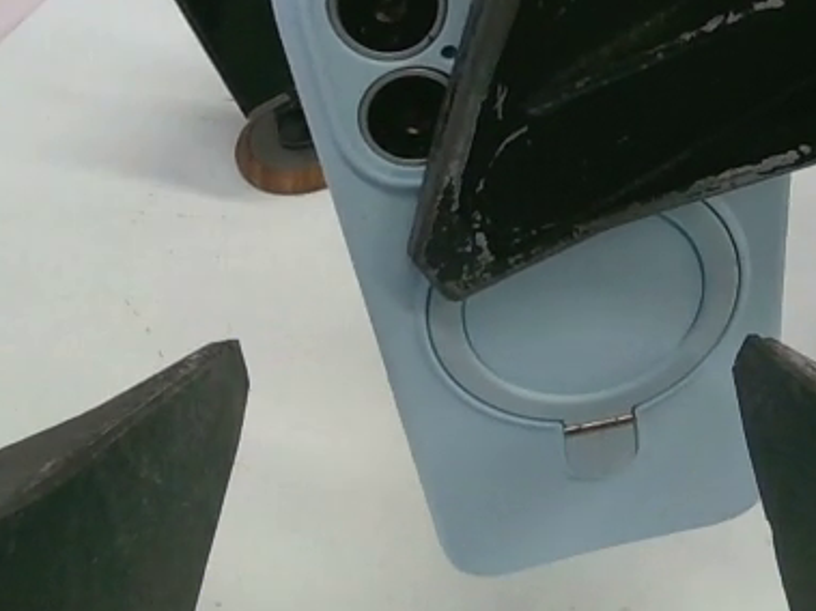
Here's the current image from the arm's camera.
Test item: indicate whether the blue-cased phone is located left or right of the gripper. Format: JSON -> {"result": "right"}
